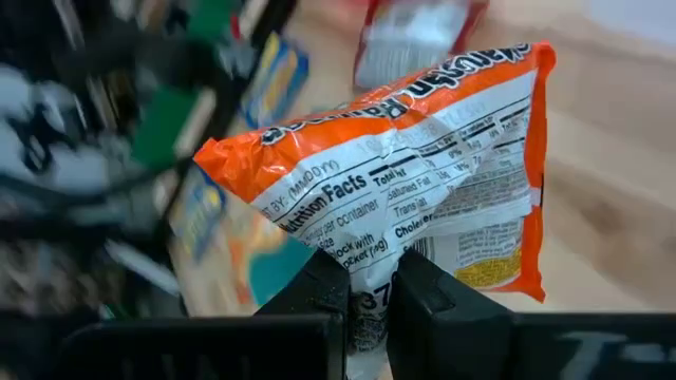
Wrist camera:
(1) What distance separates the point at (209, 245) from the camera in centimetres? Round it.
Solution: 60 centimeters
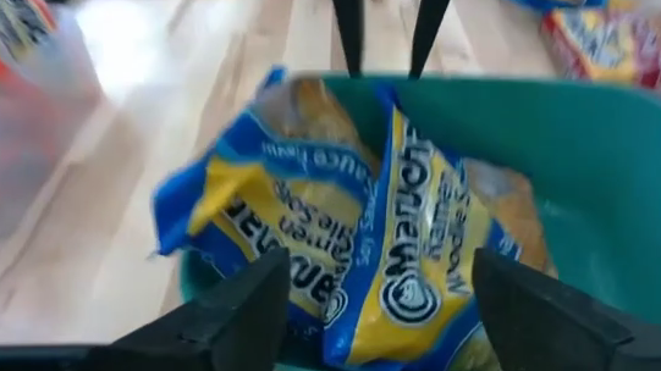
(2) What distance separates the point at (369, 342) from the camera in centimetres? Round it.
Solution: 13 centimeters
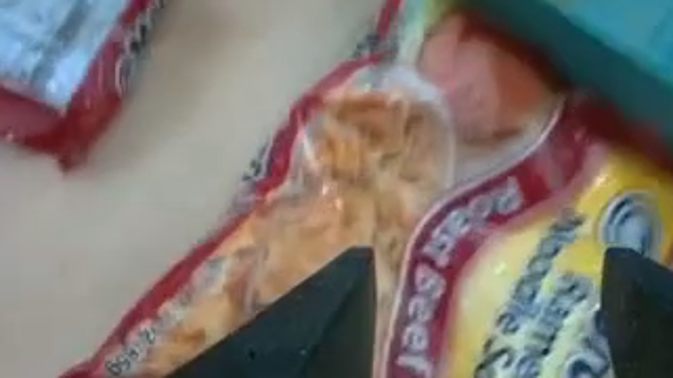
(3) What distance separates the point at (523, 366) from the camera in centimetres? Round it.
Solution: 17 centimeters
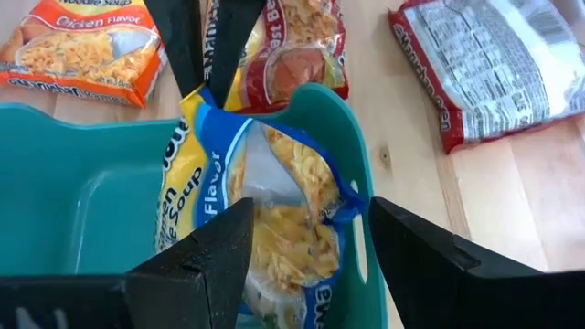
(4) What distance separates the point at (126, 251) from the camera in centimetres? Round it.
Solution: 20 centimeters
